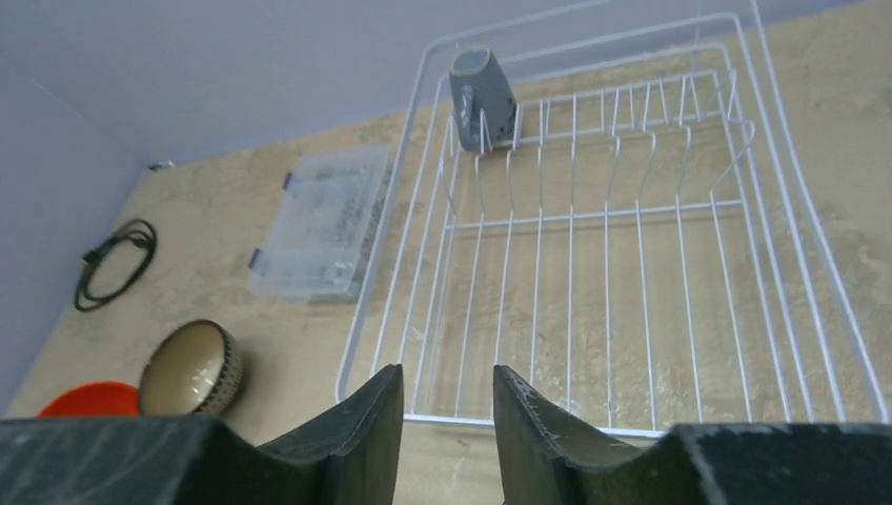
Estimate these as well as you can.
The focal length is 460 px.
In the real world, how wide is the grey-blue mug at pixel (478, 81), in mm? Roughly is fine. Answer: Approx. 66 mm.
Can you tell how far the grey-blue mug at pixel (478, 81) is from the camera, in mm? Roughly is fine. Answer: Approx. 456 mm.
What is the real-world size of the grey-blue mug at pixel (478, 81) at its longest, in mm? Roughly is fine. Answer: Approx. 102 mm.
how far away is the dish rack at pixel (605, 257) from the camera in this shot
In mm, please. Roughly is fine. Answer: Approx. 424 mm.
How much is the distance from the grey-blue mug at pixel (478, 81) to the dish rack at pixel (605, 257), in mm? Roughly is fine. Answer: Approx. 214 mm.
